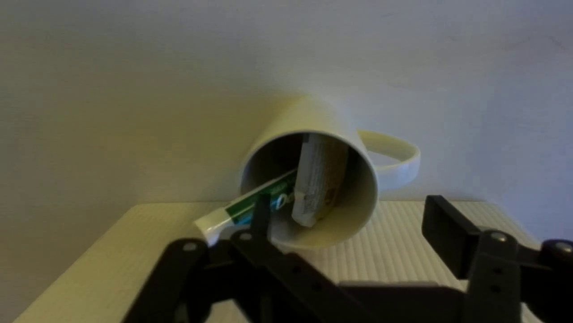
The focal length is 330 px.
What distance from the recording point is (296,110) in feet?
0.79

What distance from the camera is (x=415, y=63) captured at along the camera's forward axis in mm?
253

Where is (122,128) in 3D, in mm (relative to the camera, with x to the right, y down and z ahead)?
(-151, -32, 300)

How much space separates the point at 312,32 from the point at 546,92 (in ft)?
0.61

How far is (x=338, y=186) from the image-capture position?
21.5 cm

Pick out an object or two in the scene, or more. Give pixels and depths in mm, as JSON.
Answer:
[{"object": "marker", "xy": [244, 207], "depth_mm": 177}]

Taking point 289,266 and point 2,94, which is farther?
point 2,94

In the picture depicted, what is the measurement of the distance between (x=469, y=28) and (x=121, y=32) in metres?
0.27

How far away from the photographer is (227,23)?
0.25 meters

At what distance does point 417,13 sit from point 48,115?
1.072ft

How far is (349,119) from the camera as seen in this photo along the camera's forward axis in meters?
0.28

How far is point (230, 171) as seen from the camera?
0.31 metres

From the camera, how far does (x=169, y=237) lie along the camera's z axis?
26.6 centimetres

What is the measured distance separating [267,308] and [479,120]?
248 mm

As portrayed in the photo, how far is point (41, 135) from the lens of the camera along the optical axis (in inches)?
12.27

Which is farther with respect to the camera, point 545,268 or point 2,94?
point 2,94

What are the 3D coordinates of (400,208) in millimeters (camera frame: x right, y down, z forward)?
(99, 39, 287)

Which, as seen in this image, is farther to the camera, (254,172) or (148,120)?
(148,120)
